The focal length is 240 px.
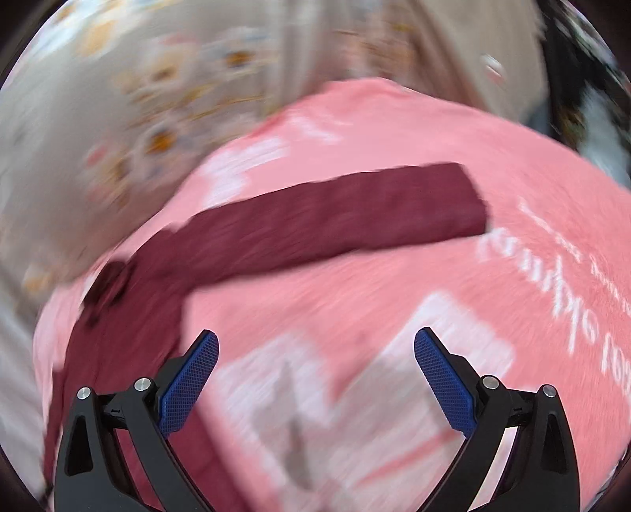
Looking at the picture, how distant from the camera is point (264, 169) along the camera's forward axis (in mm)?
421

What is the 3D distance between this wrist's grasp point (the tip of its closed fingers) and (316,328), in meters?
0.05

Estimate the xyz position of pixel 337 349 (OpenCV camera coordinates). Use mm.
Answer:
(15, 60, 165)

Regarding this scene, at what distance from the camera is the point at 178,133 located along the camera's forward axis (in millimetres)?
511

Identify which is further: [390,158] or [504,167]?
[390,158]

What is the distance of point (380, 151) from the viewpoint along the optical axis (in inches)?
12.55

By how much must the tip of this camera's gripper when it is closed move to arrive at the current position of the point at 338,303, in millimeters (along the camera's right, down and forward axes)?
(16, -6, 58)

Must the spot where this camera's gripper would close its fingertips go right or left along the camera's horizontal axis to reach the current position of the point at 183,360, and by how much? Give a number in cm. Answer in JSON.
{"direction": "left", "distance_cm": 5.4}

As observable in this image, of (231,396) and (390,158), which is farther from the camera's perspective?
(390,158)

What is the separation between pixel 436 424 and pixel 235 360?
0.538 ft

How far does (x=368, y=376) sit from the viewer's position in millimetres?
145

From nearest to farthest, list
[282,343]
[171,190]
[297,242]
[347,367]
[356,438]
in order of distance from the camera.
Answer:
[356,438] → [347,367] → [282,343] → [297,242] → [171,190]

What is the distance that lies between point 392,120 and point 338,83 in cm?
30.8

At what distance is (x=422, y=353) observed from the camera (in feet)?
0.33

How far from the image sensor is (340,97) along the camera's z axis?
535 mm

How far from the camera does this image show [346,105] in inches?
20.04

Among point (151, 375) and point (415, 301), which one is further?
point (151, 375)

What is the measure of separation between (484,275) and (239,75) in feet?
2.27

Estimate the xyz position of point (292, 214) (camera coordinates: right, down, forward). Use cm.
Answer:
(-2.8, -5.7, 27.6)

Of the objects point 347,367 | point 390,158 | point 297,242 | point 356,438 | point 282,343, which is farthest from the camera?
point 390,158

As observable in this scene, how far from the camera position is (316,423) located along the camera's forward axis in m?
0.14

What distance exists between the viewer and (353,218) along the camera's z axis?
0.23 metres

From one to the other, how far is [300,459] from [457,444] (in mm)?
99

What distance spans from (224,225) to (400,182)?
233 millimetres

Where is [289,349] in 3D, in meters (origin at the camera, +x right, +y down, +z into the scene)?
(-0.021, 0.065, 0.179)

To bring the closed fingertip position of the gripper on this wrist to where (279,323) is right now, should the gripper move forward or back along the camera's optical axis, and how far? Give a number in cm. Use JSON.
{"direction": "forward", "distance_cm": 6.9}

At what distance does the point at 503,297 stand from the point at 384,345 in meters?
0.09
